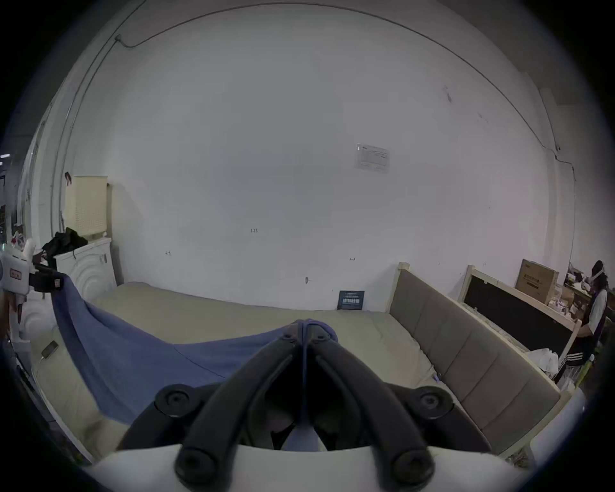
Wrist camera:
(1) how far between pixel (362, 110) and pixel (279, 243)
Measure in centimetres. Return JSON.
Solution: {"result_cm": 102}
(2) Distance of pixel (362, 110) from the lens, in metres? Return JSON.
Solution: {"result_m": 0.94}
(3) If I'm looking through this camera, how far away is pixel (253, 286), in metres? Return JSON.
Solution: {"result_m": 1.13}
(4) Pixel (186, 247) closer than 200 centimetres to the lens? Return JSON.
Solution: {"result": true}
